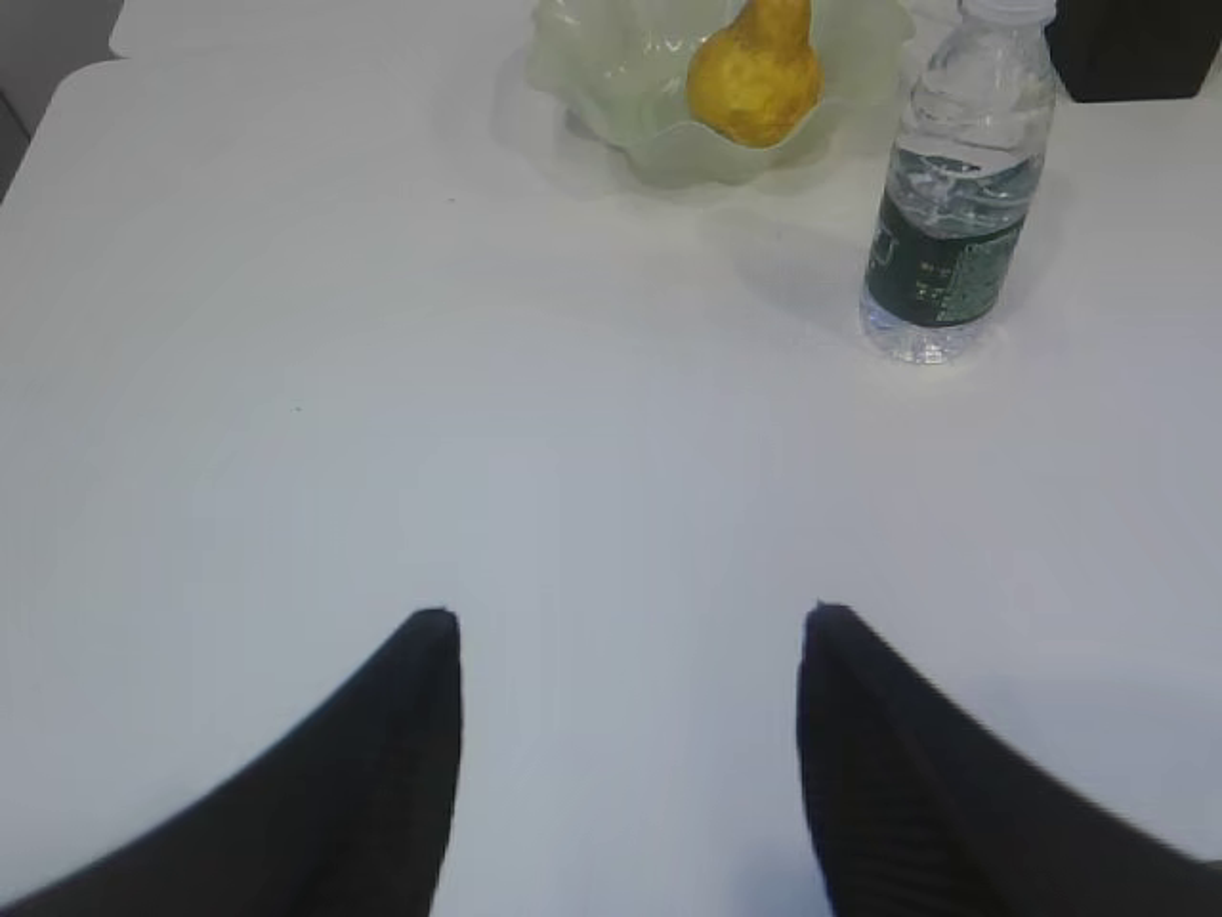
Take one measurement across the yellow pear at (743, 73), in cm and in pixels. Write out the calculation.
Physical span ≈ 7.1 cm
Endpoints: (688, 73), (821, 73)
Span in the image = 821 − 688 = 133 px
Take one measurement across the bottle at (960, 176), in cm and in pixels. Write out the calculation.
Physical span ≈ 5.5 cm
Endpoints: (890, 161), (1033, 192)
Span in the image = √((1033 − 890)² + (192 − 161)²) = 146 px
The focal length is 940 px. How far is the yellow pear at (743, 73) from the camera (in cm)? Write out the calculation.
Distance from the camera = focal length × physical span ÷ span in the image = 940 × 7.1 ÷ 133 = 50.2 cm
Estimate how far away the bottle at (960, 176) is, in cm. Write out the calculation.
Distance from the camera = focal length × physical span ÷ span in the image = 940 × 5.5 ÷ 146 = 35.4 cm
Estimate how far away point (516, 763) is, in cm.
32.9
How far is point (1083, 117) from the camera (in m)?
0.537
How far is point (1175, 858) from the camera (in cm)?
6.8
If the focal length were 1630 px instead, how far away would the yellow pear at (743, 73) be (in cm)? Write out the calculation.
Distance from the camera = focal length × physical span ÷ span in the image = 1630 × 7.1 ÷ 133 = 87.0 cm
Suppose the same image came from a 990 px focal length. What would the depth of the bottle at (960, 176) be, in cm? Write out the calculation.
Distance from the camera = focal length × physical span ÷ span in the image = 990 × 5.5 ÷ 146 = 37.3 cm
